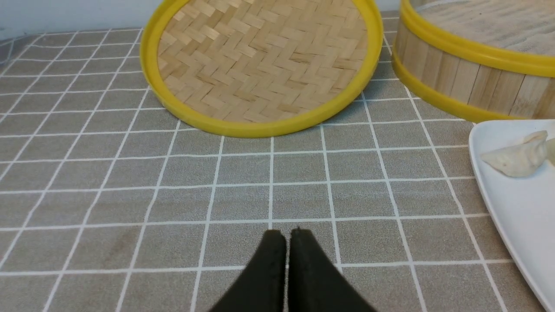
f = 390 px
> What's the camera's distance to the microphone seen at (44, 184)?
I don't see a microphone.
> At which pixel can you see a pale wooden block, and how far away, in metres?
I'd need a view that shows the pale wooden block, and this one doesn't.
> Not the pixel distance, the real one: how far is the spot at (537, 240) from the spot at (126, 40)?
roughly 0.512 m
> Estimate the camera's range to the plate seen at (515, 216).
Looks like 0.283 m.
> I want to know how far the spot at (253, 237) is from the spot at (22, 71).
roughly 0.386 m
